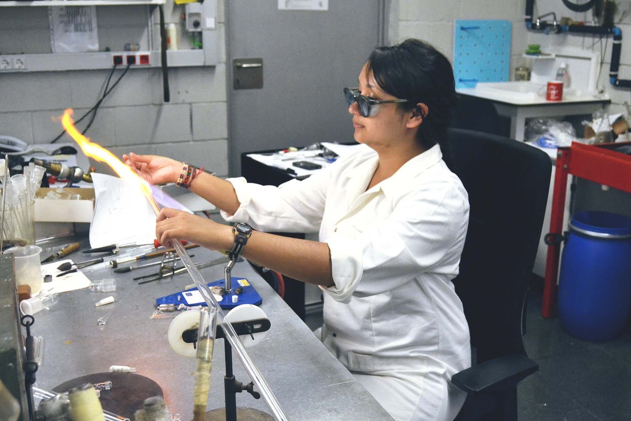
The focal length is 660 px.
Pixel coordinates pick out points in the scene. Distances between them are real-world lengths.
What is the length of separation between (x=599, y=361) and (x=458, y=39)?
2269 millimetres

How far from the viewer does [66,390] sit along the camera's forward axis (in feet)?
3.85

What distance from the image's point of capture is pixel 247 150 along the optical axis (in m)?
4.01

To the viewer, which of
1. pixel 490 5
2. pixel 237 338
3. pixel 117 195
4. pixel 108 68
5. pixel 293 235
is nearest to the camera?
pixel 237 338

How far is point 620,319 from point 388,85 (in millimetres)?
2118

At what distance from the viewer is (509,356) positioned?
1.47 m

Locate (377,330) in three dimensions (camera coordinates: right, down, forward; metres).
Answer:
(0.14, 0.28, 1.52)

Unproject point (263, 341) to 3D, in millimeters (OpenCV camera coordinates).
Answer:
(-111, 279, 1395)

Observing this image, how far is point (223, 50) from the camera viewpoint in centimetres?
371

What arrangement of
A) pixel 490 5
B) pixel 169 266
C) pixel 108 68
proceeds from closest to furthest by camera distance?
pixel 169 266, pixel 108 68, pixel 490 5

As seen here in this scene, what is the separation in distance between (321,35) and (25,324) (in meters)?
3.27

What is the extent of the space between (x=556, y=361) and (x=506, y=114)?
1461 mm

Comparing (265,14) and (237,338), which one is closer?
(237,338)

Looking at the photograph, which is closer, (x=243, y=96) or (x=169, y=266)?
(x=169, y=266)

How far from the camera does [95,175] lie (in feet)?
7.40

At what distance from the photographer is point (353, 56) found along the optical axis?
412 centimetres

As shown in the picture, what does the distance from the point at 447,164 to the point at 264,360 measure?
695 mm

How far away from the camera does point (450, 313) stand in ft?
5.06

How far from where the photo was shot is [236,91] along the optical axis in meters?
3.89

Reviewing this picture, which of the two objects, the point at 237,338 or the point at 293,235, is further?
the point at 293,235

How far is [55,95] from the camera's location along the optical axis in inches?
136

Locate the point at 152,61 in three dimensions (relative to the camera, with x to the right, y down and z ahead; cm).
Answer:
(-88, -80, 352)

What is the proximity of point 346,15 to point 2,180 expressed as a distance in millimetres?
2575
